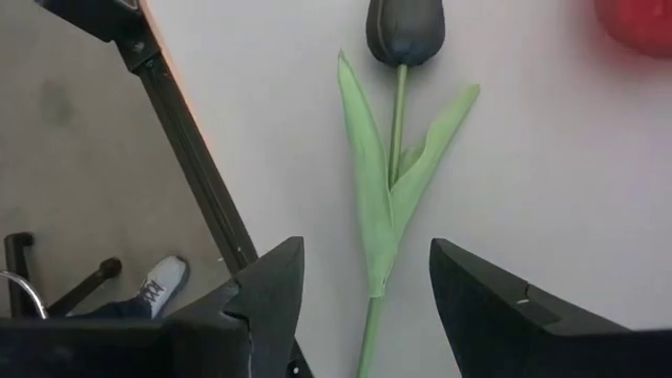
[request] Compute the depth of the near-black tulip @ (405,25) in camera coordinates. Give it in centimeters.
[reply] ~14 centimeters
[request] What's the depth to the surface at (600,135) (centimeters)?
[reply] ~15 centimeters
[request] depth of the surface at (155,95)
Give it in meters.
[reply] ~0.19 meters
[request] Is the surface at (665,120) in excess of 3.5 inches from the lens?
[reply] yes
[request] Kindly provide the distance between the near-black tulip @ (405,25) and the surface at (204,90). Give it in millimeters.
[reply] ~111 millimeters
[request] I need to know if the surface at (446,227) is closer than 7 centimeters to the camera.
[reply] no
